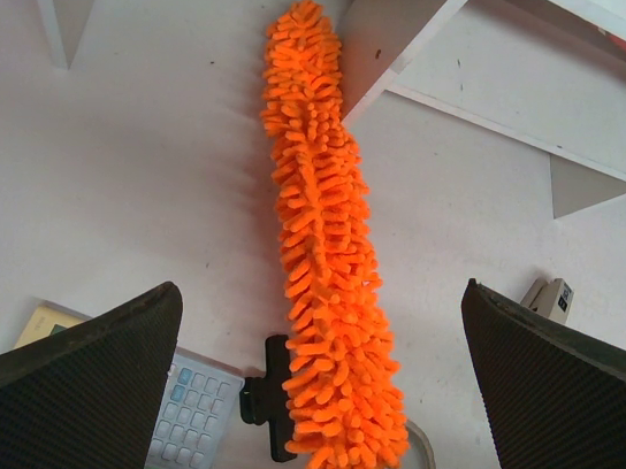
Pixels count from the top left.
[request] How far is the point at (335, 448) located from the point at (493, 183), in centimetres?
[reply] 38.1 centimetres
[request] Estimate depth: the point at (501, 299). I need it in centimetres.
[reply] 12.3 centimetres
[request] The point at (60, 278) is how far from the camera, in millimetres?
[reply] 347 millimetres
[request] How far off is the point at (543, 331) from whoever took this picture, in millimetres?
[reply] 97 millimetres
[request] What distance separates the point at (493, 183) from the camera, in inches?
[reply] 21.1 inches
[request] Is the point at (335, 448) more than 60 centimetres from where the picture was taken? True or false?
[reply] false
